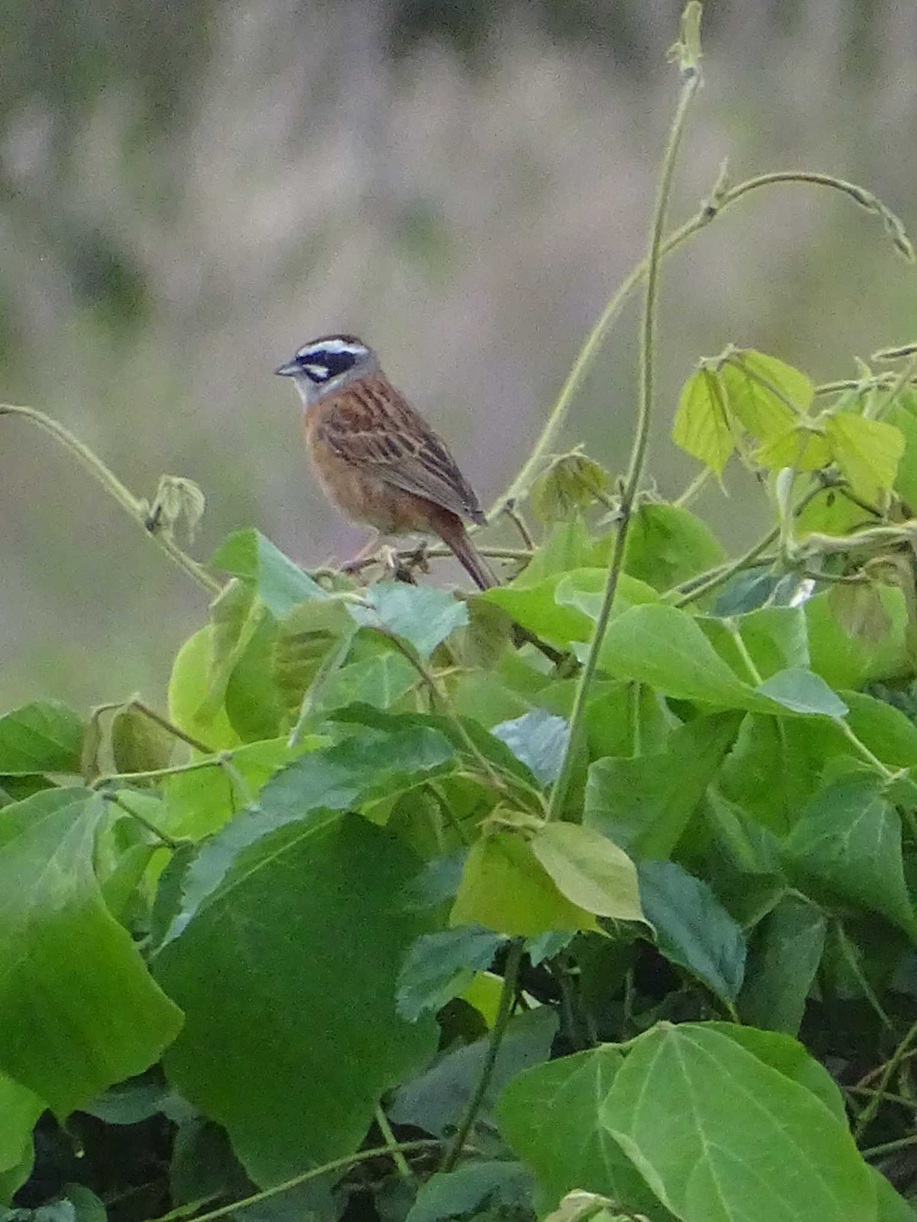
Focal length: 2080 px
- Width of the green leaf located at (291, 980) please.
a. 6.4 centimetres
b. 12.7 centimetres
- b
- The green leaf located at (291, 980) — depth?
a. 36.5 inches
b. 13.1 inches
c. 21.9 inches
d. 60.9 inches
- a
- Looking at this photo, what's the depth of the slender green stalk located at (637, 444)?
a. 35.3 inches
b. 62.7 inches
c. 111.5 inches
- a
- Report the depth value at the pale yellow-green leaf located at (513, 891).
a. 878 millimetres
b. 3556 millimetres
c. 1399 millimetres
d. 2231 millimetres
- a
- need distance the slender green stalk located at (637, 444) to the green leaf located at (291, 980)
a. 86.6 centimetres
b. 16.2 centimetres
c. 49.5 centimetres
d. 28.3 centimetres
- d
